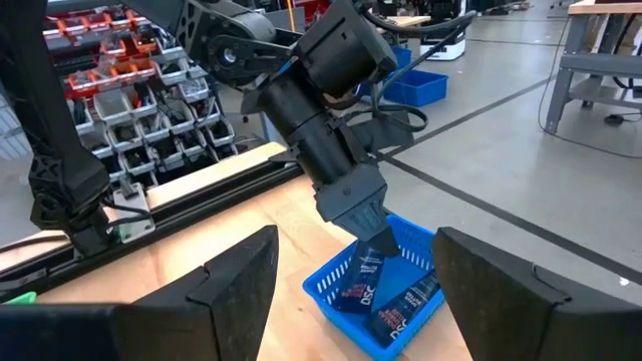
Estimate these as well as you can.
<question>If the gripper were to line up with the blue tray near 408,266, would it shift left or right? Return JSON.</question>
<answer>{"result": "right"}</answer>
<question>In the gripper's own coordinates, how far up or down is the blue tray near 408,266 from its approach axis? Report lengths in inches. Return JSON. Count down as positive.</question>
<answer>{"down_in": 7.3}</answer>
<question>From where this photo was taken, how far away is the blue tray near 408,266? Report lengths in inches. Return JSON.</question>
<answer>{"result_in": 16.0}</answer>
